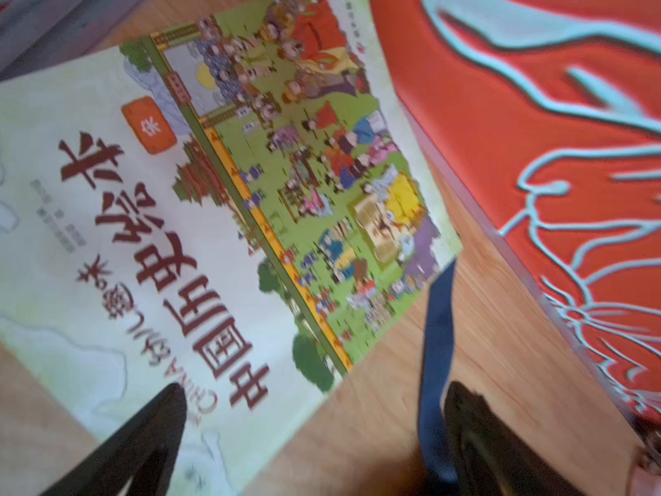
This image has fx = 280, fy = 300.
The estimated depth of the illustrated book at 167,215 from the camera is 0.12 meters.
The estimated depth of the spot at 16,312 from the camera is 0.10 meters.
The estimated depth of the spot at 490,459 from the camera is 0.07 meters.
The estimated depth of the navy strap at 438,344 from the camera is 0.22 meters.
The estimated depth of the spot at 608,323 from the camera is 0.34 meters.
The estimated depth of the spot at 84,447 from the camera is 0.11 meters.
